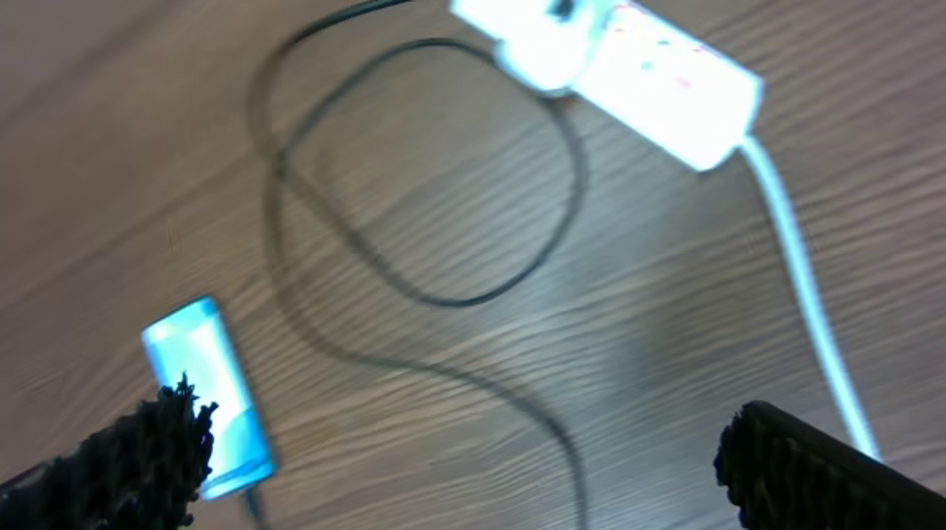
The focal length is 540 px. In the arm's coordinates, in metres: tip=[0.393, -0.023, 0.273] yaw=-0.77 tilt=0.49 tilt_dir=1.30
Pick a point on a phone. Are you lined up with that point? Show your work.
Phone: at (188, 341)
Where the gripper would land: (580, 283)
Offset right in the picture ~ -0.323 m
Offset up in the picture ~ -0.059 m
Picture right, in the arm's axes = (cos(yaw), sin(yaw)) = (cos(-0.77), sin(-0.77)) = (0.718, -0.696)
Picture up, in the arm's axes = (-sin(yaw), cos(yaw)) = (0.696, 0.718)
Move = offset right * picture right + offset up * picture up = -0.323 * (0.718, -0.696) + (-0.059) * (0.696, 0.718) = (-0.273, 0.182) m
Goal = tip + move = (0.393, -0.023) + (-0.273, 0.182) = (0.120, 0.159) m
Length of the move = sqrt((-0.273)**2 + 0.182**2) = 0.328 m
Lined up (within 0.02 m)? 0.328 >= 0.02, so no
